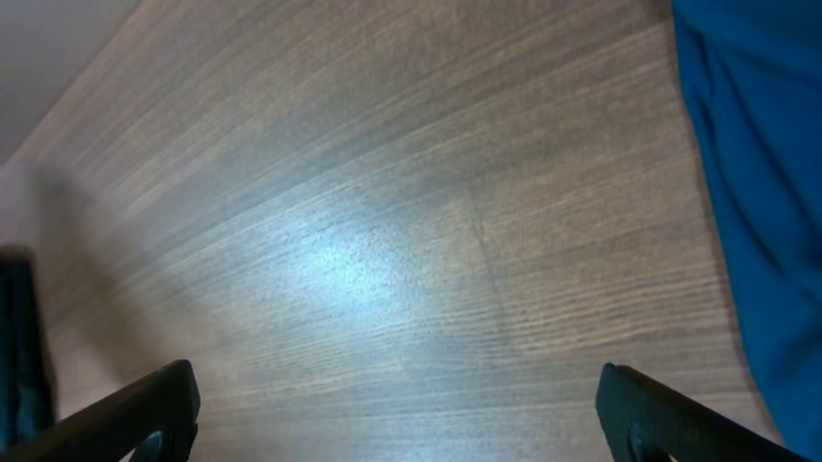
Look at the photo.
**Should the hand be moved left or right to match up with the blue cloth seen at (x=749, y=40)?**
right

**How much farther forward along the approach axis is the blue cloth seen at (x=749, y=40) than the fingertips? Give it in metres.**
approx. 0.106 metres

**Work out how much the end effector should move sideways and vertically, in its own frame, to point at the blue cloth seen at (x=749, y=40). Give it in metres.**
right: 0.133 metres / up: 0.072 metres

